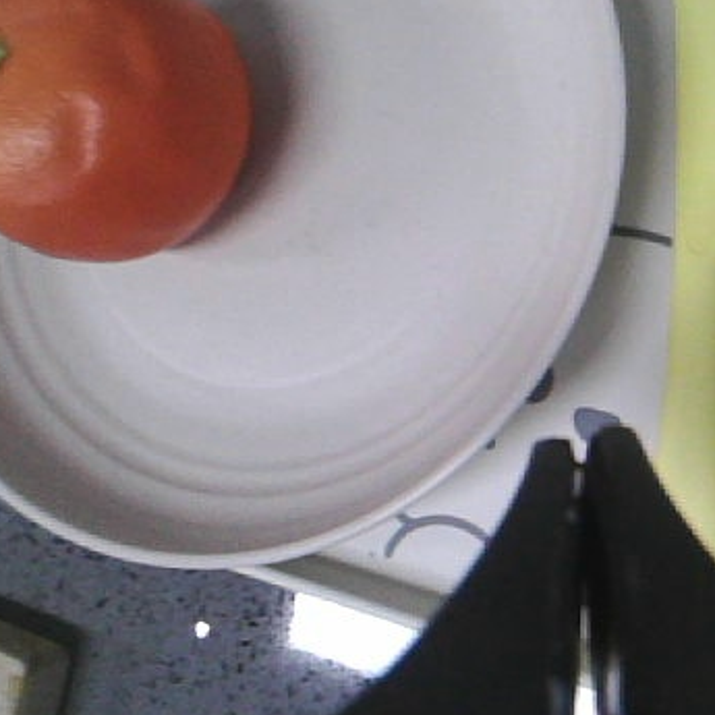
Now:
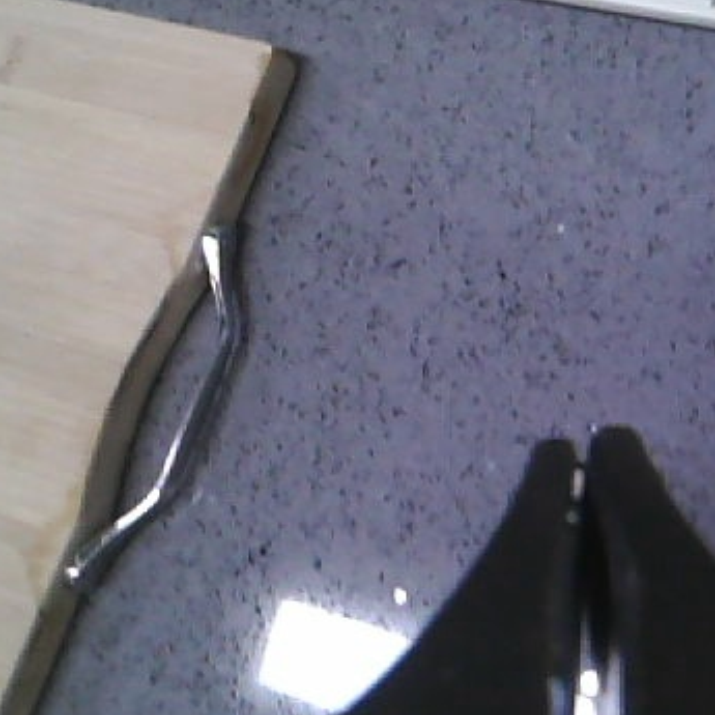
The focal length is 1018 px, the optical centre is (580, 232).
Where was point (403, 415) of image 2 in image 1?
out of view
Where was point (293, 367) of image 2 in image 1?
out of view
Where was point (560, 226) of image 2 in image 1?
out of view
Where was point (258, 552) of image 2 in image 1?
out of view
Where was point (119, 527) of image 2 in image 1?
out of view
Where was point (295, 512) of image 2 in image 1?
out of view
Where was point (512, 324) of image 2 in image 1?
out of view
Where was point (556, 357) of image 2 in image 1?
out of view
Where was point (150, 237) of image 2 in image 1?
out of view
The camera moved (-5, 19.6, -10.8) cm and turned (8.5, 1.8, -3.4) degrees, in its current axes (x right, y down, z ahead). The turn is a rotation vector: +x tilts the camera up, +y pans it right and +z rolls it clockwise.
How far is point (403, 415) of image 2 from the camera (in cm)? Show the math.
Match in image 1: out of view, so can't triangulate
Estimated depth ≈ 30.8 cm
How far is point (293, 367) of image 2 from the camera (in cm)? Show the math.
Match in image 1: out of view, so can't triangulate
Estimated depth ≈ 31.9 cm
